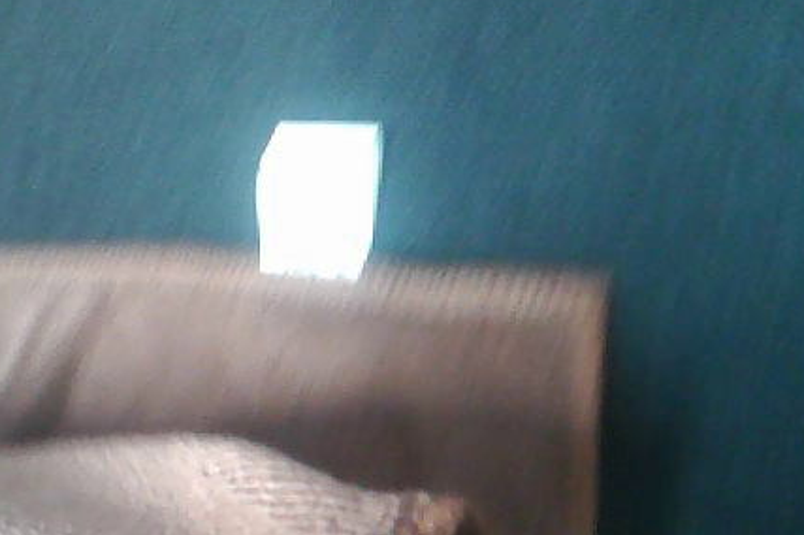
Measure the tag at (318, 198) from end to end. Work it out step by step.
Physical size ≈ 3.6 cm
Endpoints: (318, 121), (318, 277)
Size in the image = 277 − 121 = 156 px
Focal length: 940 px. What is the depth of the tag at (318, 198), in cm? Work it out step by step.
Depth = focal length × physical size / size in the image = 940 × 3.6 / 156 = 21.7 cm
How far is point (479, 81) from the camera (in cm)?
19.9
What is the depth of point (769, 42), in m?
0.175
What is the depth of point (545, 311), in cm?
19.3
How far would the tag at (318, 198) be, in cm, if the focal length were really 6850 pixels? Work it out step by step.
Depth = focal length × physical size / size in the image = 6850 × 3.6 / 156 = 158.1 cm
